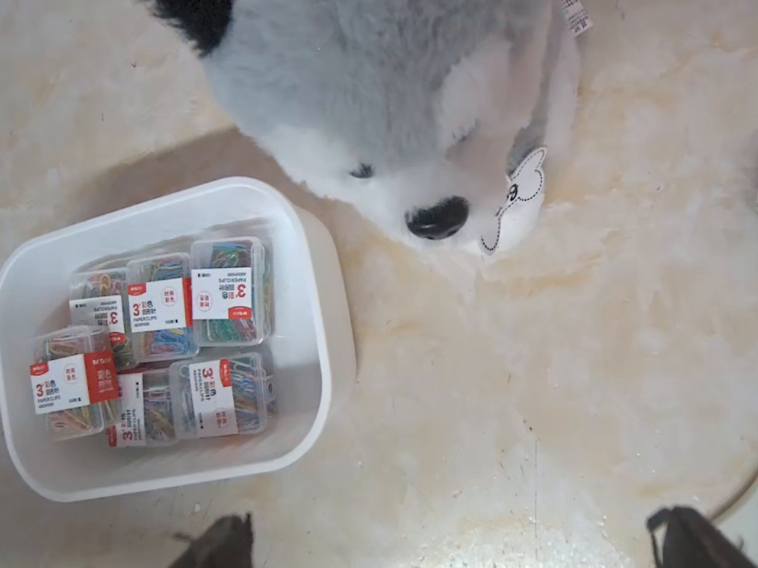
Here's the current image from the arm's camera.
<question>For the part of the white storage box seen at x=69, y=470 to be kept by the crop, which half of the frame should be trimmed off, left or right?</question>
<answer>Right.</answer>
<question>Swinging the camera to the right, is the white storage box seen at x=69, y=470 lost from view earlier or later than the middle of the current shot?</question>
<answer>Earlier.</answer>
